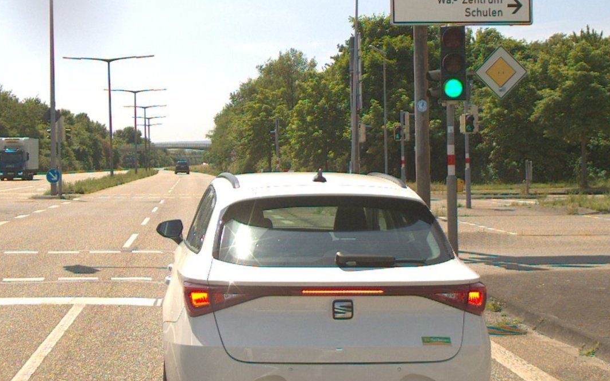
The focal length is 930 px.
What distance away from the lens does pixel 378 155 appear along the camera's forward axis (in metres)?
60.4

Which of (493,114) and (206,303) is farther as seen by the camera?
(493,114)

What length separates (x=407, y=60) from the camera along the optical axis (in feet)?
201

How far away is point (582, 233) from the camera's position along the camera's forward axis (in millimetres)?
19940

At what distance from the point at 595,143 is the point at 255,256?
57964 millimetres

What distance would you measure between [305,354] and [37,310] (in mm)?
5805

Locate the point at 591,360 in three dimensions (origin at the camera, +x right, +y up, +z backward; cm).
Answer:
(219, -124, -739)

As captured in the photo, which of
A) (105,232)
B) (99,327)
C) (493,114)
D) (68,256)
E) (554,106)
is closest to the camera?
(99,327)

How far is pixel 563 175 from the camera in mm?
59456

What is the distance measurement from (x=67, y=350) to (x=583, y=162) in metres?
55.4

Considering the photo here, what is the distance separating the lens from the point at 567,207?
1097 inches

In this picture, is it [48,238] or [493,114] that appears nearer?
[48,238]

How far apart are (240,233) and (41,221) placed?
1993 centimetres

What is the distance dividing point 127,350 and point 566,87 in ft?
142

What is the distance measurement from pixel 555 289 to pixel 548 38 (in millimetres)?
58883

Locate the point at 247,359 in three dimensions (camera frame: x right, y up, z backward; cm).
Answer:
(-27, -74, -426)

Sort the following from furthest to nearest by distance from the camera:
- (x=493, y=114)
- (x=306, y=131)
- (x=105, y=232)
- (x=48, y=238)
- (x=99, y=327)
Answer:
(x=306, y=131) > (x=493, y=114) > (x=105, y=232) > (x=48, y=238) > (x=99, y=327)

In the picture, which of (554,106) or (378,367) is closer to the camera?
(378,367)

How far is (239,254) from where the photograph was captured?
4.38 meters

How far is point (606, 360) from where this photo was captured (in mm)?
7356

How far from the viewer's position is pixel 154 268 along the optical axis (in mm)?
13429

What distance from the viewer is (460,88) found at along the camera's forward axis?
47.9 ft

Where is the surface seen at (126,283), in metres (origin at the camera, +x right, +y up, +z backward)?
(-2.27, -1.13, -11.70)
